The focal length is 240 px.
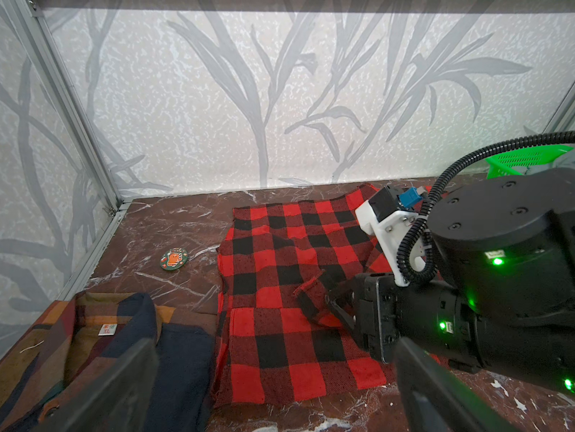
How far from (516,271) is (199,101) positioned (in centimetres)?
57.1

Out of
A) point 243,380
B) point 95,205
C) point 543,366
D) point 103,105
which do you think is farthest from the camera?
point 95,205

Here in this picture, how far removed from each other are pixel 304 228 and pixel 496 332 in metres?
0.372

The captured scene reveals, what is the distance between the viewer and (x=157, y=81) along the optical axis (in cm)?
48.9

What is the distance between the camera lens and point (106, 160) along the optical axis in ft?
1.830

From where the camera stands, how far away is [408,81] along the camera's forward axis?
587mm

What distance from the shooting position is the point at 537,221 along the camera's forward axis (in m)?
0.119

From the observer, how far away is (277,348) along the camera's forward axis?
322 mm

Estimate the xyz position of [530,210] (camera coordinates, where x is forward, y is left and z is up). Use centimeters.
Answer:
(12.4, -11.8, 0.3)

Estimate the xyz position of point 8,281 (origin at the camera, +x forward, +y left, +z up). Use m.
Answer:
(0.347, 0.428, -0.094)

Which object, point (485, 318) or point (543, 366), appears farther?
point (485, 318)

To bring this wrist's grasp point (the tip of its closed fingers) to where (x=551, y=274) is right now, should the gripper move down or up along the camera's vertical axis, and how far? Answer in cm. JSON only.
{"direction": "up", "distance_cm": 2.4}

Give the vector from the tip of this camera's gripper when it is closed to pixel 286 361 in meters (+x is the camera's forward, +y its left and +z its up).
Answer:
(0.217, -0.004, -0.125)

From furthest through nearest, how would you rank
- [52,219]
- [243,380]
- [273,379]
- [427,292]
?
[52,219], [273,379], [243,380], [427,292]

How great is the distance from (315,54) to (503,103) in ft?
1.730

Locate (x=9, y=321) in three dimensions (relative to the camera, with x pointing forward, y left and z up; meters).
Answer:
(0.344, 0.423, -0.149)

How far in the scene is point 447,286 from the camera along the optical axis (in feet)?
0.658

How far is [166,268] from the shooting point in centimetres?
42.4

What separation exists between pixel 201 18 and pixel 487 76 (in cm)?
67.1

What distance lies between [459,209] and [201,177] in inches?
23.14

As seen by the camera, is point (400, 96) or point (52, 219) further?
point (400, 96)

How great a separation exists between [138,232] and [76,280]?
0.423 ft

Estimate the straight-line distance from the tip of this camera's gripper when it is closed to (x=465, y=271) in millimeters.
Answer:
118

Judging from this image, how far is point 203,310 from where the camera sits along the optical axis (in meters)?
0.372

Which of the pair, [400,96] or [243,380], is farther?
[400,96]

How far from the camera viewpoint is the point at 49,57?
1.380 ft

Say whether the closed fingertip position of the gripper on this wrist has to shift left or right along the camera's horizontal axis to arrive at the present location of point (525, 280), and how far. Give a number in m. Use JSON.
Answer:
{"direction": "right", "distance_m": 0.124}
